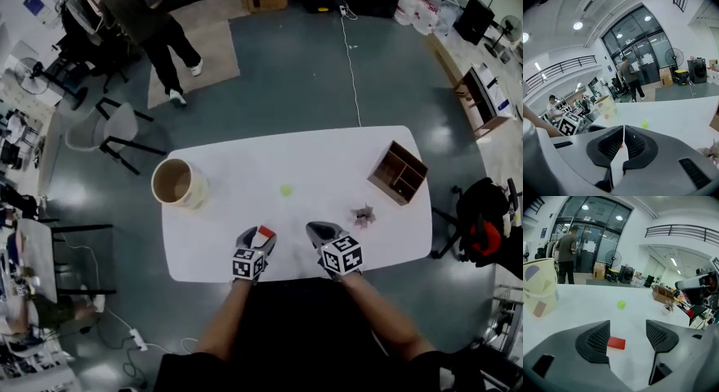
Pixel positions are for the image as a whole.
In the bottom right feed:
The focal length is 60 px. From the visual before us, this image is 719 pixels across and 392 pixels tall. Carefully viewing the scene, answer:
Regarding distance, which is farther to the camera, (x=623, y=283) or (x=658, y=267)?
(x=658, y=267)

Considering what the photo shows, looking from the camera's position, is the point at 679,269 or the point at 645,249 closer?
the point at 645,249

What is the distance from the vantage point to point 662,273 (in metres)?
5.329

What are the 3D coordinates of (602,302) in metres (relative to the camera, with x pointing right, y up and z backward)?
(-0.099, -0.044, -0.303)

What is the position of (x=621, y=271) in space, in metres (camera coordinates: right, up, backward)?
(0.014, 1.173, -2.855)

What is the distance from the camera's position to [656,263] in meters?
4.146

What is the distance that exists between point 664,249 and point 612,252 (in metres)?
2.957

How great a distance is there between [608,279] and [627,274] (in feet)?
3.120

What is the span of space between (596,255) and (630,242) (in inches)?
76.48

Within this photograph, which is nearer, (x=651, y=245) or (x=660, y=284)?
(x=651, y=245)

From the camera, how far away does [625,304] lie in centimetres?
33.5

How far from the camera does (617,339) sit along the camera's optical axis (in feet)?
0.491

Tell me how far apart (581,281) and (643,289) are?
2198mm

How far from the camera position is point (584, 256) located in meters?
2.359

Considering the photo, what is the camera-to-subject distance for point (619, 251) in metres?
2.639

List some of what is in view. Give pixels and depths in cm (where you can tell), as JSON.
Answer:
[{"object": "upright cream container", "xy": [537, 292]}, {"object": "flat red block", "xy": [616, 343], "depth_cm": 13.9}, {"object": "small green block", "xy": [620, 305], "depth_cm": 28.6}]

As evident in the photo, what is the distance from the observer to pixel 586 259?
247.4 centimetres

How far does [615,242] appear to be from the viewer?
99.69 inches
